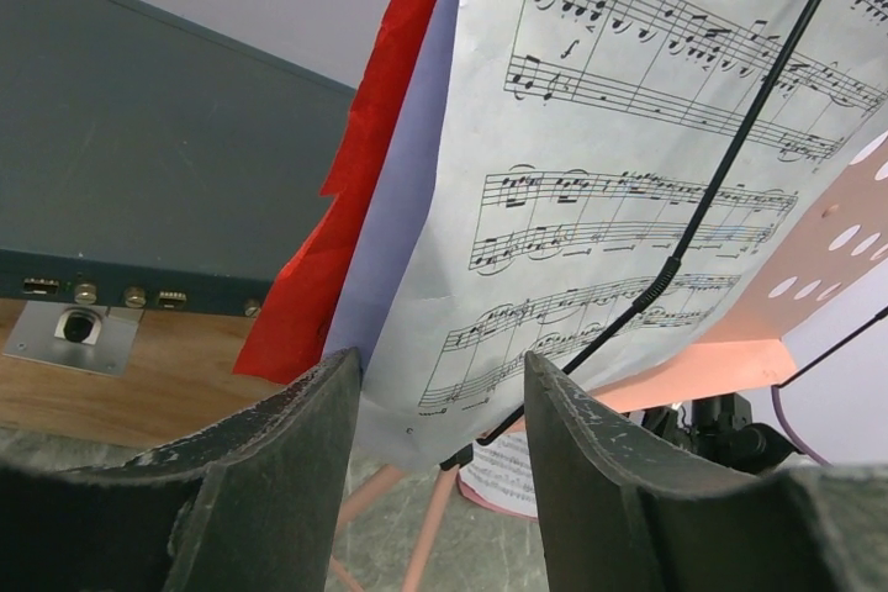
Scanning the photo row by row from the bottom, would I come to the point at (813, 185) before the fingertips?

no

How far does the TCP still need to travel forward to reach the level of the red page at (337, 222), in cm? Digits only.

1.1

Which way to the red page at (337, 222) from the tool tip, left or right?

left

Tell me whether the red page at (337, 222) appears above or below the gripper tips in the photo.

above

